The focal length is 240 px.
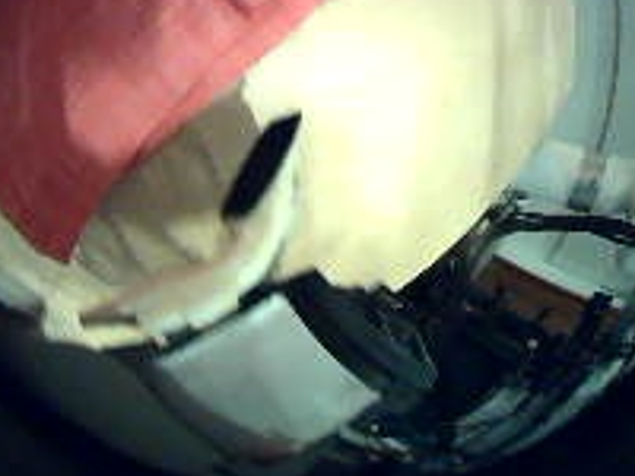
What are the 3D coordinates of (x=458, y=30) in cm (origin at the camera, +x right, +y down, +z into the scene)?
(8.0, -9.3, 8.2)

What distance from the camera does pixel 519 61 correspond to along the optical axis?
0.443 feet

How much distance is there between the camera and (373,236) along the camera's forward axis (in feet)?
0.47

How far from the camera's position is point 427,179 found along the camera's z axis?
13.8 cm

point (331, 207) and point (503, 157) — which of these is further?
point (503, 157)

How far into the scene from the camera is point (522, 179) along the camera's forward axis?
1.073 feet

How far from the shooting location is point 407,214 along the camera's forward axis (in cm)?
14.9

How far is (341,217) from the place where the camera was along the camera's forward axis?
119 mm

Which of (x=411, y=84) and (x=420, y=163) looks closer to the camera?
(x=411, y=84)

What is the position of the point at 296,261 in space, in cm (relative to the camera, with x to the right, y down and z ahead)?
(-0.9, 1.1, 12.6)

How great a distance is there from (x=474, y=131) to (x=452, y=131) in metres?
0.03

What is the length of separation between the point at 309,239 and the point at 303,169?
0.04m

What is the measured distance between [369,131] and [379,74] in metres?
0.03

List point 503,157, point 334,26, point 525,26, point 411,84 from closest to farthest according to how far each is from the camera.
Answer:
point 334,26 < point 411,84 < point 525,26 < point 503,157

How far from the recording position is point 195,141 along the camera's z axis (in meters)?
0.07

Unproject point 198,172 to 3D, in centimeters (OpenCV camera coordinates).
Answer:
(-3.8, -1.7, 7.4)

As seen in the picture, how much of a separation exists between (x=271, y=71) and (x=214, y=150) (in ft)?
0.10

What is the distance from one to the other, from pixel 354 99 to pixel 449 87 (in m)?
0.07

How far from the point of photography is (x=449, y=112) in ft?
0.38

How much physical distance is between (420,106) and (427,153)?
3.1cm

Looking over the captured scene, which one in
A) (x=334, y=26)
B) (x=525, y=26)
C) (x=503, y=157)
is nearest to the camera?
(x=334, y=26)

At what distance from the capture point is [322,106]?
0.08 m

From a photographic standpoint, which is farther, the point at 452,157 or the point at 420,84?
the point at 452,157
